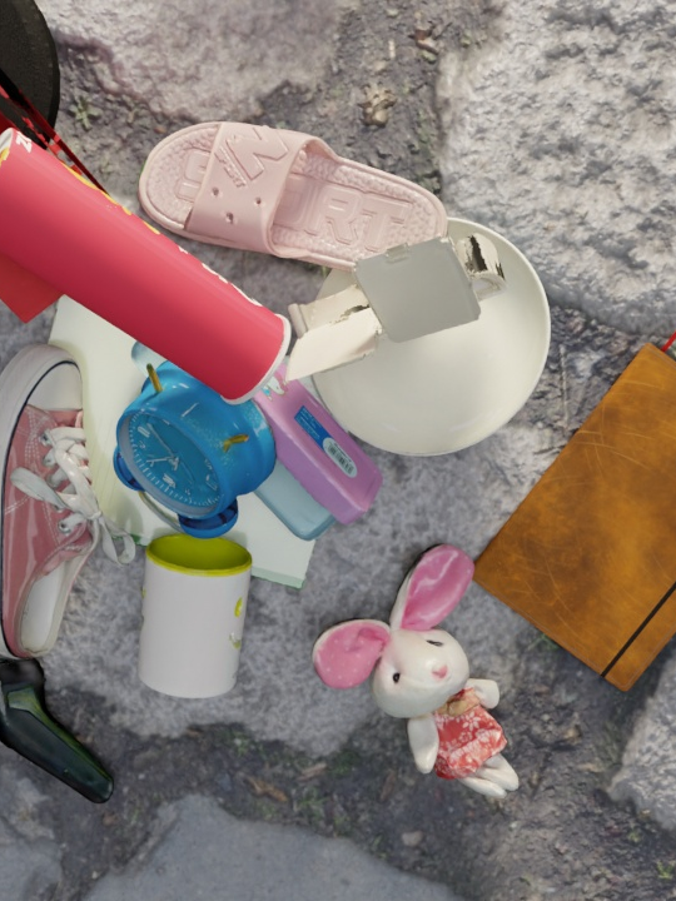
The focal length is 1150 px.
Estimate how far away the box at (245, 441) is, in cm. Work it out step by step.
Opposite edges: (117, 430), (381, 480)
Physical size ≈ 20.6 cm
Apparent size = √((381 - 117)² + (480 - 430)²) = 269 px
Distance = focal length · physical size / apparent size = 1150 · 20.6 / 269 = 88.1 cm
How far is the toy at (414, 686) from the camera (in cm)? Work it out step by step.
Opposite edges: (439, 544), (492, 798)
Physical size ≈ 20.5 cm
Apparent size = √((492 - 439)² + (798 - 544)²) = 259 px
Distance = focal length · physical size / apparent size = 1150 · 20.5 / 259 = 91.0 cm
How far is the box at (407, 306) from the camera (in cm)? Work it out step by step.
Opposite edges: (296, 331), (499, 262)
Physical size ≈ 14.5 cm
Apparent size = √((499 - 296)² + (331 - 262)²) = 214 px
Distance = focal length · physical size / apparent size = 1150 · 14.5 / 214 = 77.9 cm
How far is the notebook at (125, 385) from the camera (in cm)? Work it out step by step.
Opposite edges: (55, 310), (301, 587)
Physical size ≈ 29.8 cm
Apparent size = √((301 - 55)² + (587 - 310)²) = 370 px
Distance = focal length · physical size / apparent size = 1150 · 29.8 / 370 = 92.6 cm
